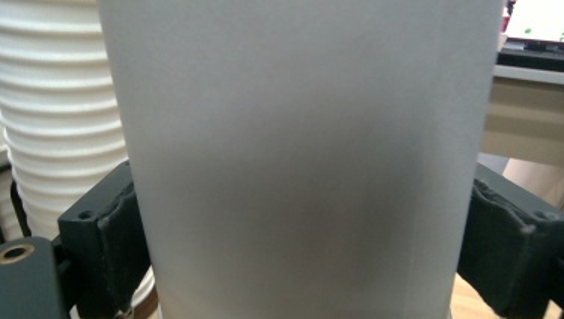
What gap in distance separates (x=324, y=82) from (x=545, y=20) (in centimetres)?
208.6

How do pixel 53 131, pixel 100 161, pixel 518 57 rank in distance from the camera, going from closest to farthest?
1. pixel 53 131
2. pixel 100 161
3. pixel 518 57

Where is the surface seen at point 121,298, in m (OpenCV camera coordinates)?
(-0.033, 0.029, 0.067)

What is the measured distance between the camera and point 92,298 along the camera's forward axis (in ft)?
0.213

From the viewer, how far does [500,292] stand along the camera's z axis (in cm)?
7.1

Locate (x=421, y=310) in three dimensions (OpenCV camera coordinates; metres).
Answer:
(0.028, 0.030, 0.066)

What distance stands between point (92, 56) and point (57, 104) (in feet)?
0.111

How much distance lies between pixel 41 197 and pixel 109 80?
0.091 m

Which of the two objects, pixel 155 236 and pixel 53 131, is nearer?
pixel 155 236

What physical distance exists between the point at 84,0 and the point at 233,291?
0.172 meters

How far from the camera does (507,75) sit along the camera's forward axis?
137.1cm

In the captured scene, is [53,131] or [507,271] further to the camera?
[53,131]

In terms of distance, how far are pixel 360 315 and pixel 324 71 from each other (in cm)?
4.6

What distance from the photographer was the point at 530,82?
1393 millimetres

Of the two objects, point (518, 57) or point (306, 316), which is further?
point (518, 57)

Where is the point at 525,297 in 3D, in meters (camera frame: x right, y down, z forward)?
(0.049, 0.028, 0.068)

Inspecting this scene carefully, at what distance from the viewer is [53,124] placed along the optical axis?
180 millimetres

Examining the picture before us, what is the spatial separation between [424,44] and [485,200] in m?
0.045

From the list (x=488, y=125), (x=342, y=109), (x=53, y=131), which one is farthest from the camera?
(x=488, y=125)

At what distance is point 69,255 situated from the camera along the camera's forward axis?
6.0cm

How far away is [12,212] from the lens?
10.14 inches

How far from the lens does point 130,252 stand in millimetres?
69

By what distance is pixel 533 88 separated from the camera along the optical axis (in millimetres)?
1398
